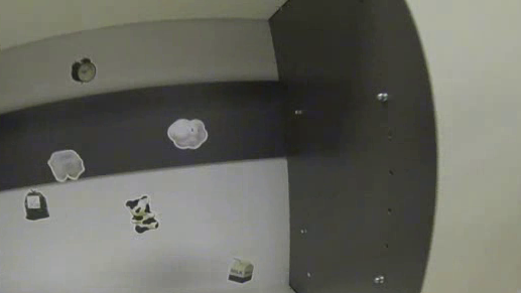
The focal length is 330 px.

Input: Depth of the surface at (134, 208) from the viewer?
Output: Its depth is about 38.8 centimetres.
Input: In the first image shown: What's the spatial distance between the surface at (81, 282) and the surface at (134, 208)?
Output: Estimated: 15.0 centimetres.
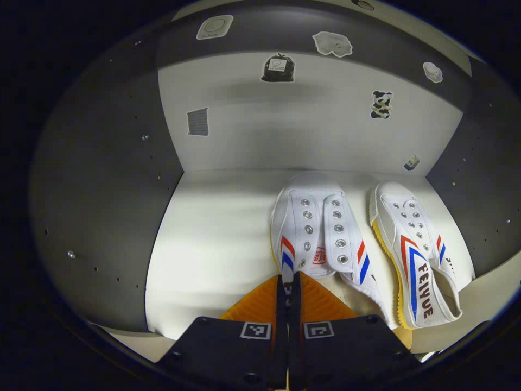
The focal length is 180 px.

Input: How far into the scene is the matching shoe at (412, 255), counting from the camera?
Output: Somewhere near 11.6 centimetres.
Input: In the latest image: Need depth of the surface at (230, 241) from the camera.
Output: Somewhere near 20.4 centimetres.
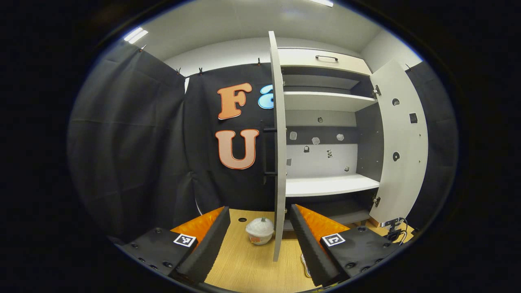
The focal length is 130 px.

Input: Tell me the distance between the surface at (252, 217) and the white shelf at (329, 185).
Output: Close to 62.1 centimetres.
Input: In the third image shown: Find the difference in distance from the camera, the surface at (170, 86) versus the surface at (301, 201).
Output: The surface at (170, 86) is farther by 23.9 centimetres.
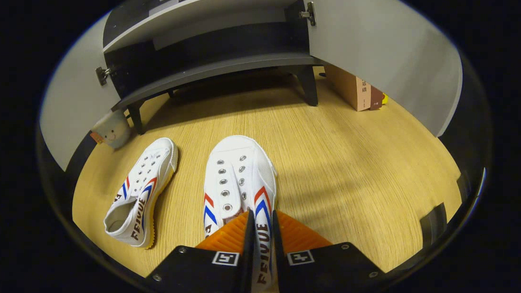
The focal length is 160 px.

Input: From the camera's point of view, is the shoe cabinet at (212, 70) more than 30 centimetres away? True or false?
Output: False
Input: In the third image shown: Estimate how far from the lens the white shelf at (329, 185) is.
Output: Estimated at 53.0 centimetres.
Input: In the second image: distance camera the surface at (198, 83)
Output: Its depth is about 17.8 centimetres.
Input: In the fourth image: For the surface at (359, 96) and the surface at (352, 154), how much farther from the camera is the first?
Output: 5.1 centimetres farther.
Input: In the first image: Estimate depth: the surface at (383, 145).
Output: About 25.3 centimetres from the camera.
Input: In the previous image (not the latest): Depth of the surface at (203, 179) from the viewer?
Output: Close to 105.3 centimetres.
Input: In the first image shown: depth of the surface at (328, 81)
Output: Looks like 32.8 centimetres.
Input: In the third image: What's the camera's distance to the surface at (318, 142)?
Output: 73.2 centimetres from the camera.
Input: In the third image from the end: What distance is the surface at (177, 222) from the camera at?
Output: Approximately 22.3 centimetres.
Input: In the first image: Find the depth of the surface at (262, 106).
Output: 45.0 centimetres, roughly.
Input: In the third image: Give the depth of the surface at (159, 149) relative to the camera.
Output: It's about 80.8 centimetres away.
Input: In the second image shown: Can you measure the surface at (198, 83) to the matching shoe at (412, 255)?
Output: 34.7 centimetres or so.
